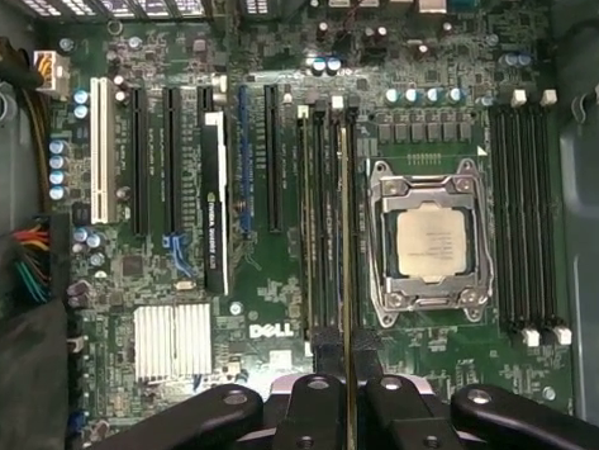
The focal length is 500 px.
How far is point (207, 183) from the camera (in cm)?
24.3
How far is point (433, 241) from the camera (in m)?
0.31
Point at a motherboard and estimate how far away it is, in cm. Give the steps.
Pixel: (277, 188)
Endpoints: (73, 230), (558, 198)
Span in the image = sqrt((558 - 73)**2 + (230 - 198)**2) = 486 px
True span ~ 30.3 cm
Distance = focal length * true span / span in the image = 500 * 30.3 / 486 = 31.2 cm
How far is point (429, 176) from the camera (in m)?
0.31
